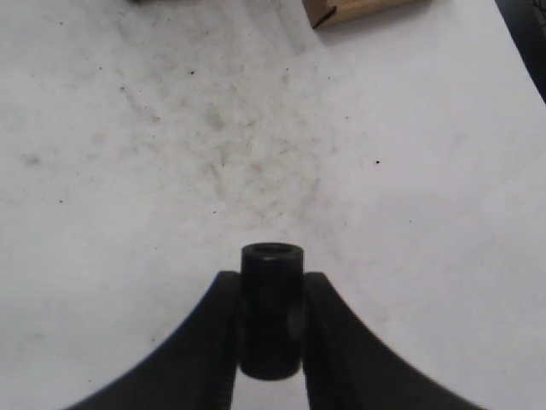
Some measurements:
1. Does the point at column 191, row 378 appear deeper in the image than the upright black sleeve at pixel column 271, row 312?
No.
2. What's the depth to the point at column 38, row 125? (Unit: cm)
29.8cm.
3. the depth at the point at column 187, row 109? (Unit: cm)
33.3cm.
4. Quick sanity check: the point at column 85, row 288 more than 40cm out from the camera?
No.
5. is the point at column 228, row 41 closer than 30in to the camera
Yes.
